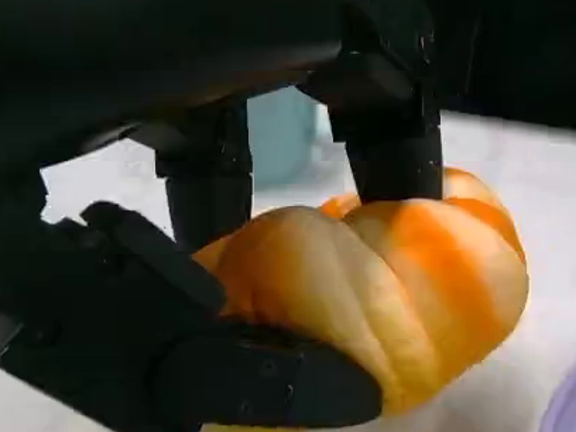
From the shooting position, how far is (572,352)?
212mm

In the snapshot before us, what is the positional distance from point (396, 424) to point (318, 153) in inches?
8.39

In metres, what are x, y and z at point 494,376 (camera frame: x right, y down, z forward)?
(0.078, 0.061, 0.203)

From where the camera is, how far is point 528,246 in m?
0.28

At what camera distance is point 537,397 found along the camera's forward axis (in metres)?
0.19

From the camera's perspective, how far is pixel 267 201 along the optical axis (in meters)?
0.32

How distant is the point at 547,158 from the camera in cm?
36.8

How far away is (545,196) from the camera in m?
0.32

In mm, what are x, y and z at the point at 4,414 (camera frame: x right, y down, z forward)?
(-93, 66, 196)

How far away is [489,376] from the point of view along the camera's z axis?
0.20 m

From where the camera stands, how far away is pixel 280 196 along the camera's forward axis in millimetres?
319

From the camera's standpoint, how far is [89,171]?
35.2 cm

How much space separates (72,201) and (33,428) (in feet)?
0.51

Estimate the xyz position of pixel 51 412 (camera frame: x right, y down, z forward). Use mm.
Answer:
(-79, 66, 196)

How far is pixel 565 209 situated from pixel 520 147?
0.09 metres

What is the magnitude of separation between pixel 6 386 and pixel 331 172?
0.675ft
